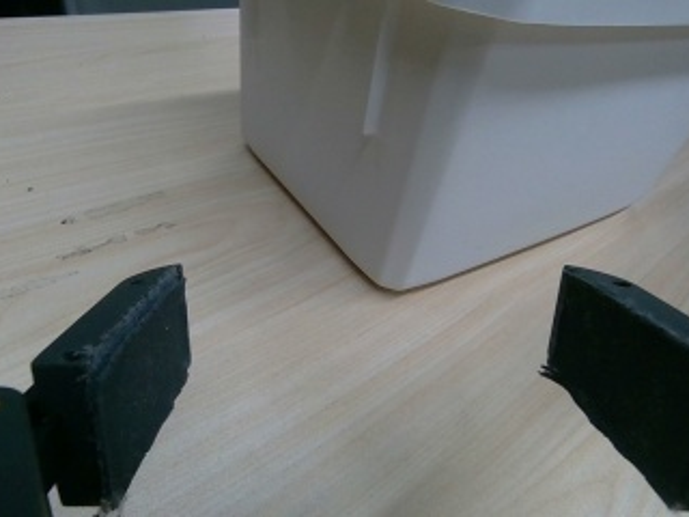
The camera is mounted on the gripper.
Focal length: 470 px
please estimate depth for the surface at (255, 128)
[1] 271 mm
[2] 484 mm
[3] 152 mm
[1]
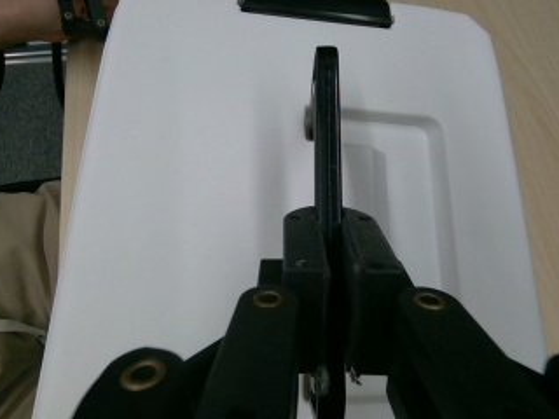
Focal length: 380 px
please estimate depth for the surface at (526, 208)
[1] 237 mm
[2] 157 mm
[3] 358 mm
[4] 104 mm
[3]
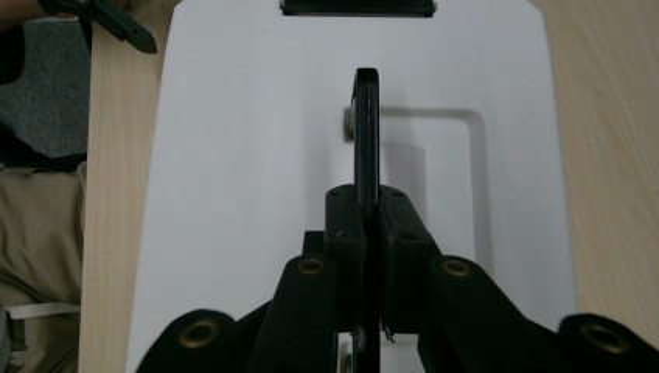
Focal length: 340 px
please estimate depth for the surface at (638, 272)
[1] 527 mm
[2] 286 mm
[2]
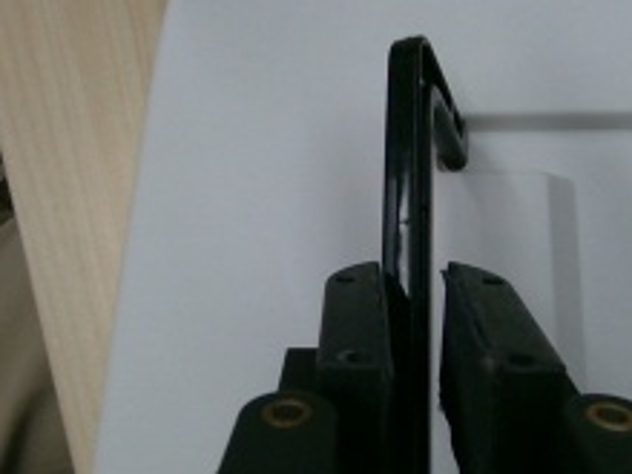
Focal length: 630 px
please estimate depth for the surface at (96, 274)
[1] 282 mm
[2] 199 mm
[2]
